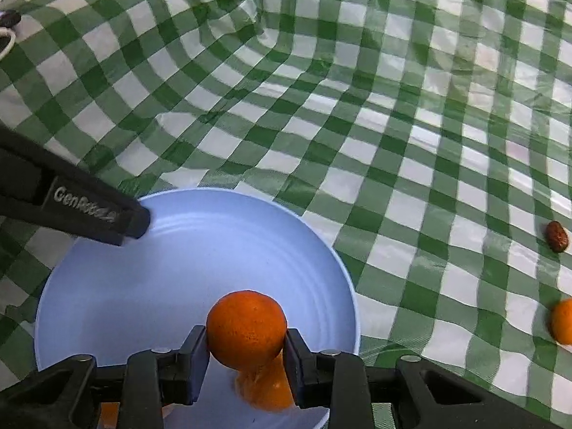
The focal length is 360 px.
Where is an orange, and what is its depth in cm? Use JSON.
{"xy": [245, 323], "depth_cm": 13.6}
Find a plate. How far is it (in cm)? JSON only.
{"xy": [110, 303], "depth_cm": 23.2}
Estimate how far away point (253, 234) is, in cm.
26.4
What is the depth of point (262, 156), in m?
0.334
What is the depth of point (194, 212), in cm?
27.2
